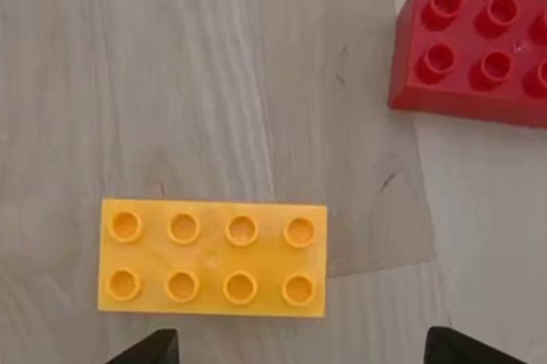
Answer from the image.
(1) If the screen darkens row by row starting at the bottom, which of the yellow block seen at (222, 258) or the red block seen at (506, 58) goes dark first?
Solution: the yellow block
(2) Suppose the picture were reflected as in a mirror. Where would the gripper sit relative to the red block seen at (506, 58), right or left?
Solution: right
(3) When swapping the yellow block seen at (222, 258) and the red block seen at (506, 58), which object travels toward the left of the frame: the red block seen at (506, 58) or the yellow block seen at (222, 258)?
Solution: the red block
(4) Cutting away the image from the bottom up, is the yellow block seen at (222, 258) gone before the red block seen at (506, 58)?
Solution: yes
